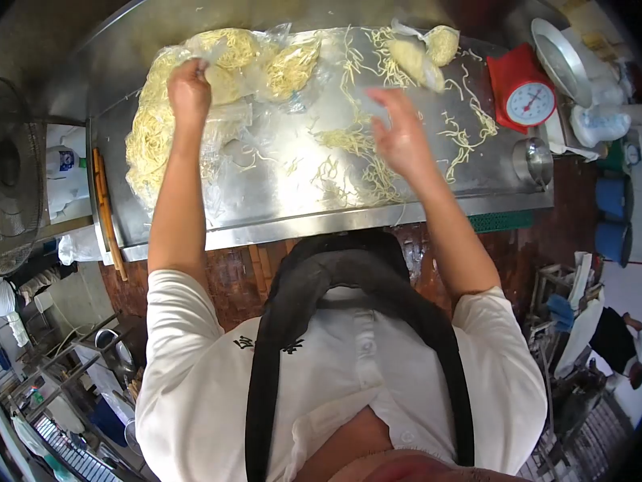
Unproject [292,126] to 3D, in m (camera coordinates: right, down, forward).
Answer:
(-0.071, -0.304, 0.608)

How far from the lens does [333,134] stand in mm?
608

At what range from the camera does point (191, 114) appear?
313mm

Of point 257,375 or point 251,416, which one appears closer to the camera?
point 251,416

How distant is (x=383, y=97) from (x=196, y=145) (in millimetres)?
291

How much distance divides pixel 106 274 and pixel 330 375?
7.594ft

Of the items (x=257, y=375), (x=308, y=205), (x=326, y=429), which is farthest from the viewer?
(x=308, y=205)

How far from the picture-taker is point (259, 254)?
5.057ft

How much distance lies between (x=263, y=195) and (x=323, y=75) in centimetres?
38.0

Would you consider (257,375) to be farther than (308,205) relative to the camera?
No

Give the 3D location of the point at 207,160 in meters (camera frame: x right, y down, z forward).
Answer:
(-0.286, -0.207, 0.558)

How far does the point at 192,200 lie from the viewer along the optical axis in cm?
34.5

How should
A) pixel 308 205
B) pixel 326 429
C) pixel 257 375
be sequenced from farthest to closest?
pixel 308 205
pixel 257 375
pixel 326 429

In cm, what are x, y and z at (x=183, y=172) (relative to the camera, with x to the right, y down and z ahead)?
(-21.1, -10.8, 33.1)

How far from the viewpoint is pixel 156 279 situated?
0.29m

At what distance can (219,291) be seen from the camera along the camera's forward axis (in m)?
1.55

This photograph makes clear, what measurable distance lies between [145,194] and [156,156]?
12.8 centimetres

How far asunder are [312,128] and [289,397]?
60.9 centimetres

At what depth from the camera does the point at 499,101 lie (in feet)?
1.85

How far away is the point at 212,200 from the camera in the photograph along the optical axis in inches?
23.16

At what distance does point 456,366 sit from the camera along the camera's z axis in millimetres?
189

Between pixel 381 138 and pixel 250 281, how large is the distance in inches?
56.37
